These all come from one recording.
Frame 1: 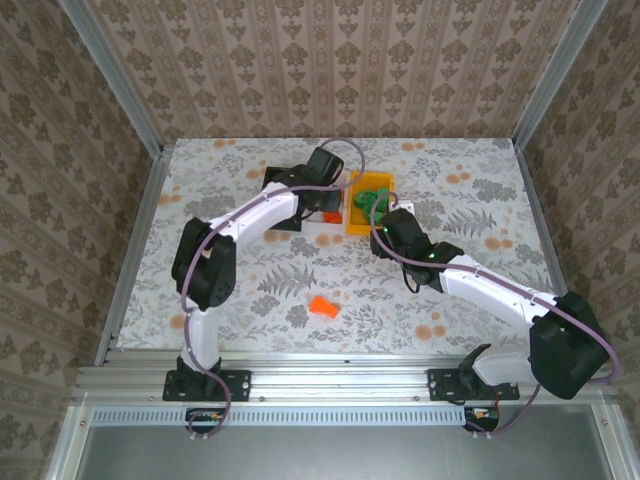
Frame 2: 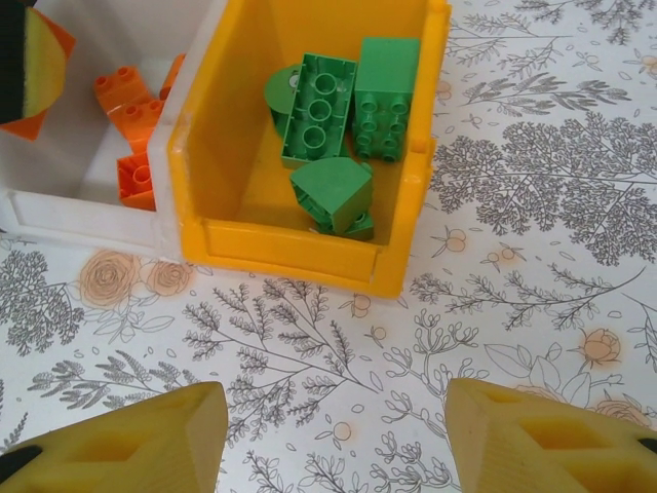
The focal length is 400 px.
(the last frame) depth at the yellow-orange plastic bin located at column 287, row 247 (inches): 8.0
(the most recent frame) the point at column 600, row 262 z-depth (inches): 9.0
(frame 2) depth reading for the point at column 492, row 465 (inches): 2.7
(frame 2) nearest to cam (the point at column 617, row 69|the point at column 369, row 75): point at column 369, row 75
